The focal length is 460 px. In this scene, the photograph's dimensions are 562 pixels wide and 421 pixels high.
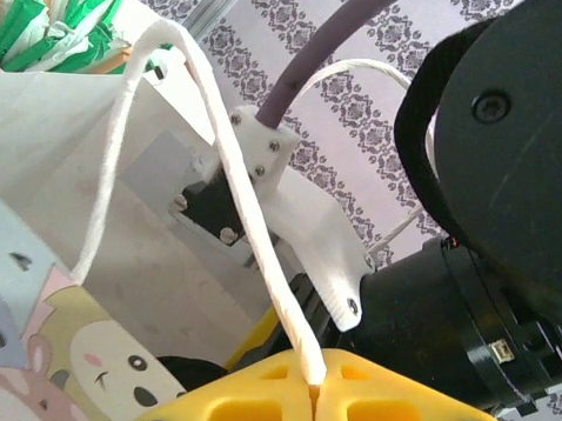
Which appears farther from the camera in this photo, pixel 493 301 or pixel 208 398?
pixel 493 301

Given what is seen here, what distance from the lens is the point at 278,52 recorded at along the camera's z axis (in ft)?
2.918

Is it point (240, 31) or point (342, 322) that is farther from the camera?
point (240, 31)

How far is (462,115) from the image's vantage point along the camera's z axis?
7.9 centimetres

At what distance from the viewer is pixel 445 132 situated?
7.9 cm

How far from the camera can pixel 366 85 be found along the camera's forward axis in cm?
81.1

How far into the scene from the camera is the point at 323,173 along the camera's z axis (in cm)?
86.8

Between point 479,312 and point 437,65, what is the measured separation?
2.99 inches

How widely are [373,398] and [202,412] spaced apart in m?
0.026

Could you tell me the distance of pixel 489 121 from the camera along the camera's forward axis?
0.076m

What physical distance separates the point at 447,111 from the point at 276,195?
0.081 m

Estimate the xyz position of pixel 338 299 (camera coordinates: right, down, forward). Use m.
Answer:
(0.018, 0.028, 0.144)

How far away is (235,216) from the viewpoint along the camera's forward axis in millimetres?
152

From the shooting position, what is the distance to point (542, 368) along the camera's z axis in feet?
0.421

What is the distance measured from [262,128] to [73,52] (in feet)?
0.723

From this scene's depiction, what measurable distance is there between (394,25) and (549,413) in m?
0.692

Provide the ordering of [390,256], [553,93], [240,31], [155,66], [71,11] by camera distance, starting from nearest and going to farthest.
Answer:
[553,93] → [155,66] → [71,11] → [390,256] → [240,31]

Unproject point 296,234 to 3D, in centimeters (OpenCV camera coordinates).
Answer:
(0.5, 0.8, 14.7)

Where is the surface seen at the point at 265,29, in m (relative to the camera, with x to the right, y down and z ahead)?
(-0.030, -0.351, 0.897)

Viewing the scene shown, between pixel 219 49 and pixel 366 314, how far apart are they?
89.3 cm

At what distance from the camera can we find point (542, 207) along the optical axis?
0.224 feet

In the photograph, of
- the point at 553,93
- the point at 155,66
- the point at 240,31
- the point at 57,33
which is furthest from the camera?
the point at 240,31

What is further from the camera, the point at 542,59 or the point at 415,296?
the point at 415,296
